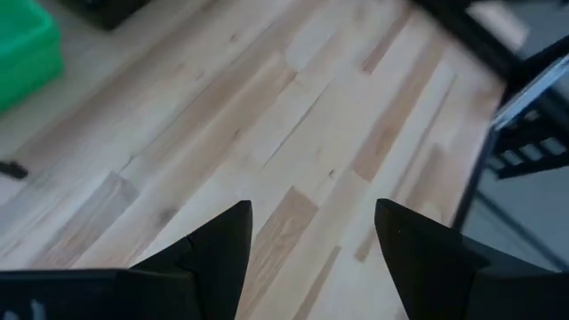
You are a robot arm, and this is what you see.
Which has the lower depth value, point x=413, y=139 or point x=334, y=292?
point x=334, y=292
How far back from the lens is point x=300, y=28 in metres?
0.456 m
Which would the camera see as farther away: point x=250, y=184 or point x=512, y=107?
point x=512, y=107
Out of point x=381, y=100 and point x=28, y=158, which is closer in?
point x=28, y=158
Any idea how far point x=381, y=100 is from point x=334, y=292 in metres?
0.300 m
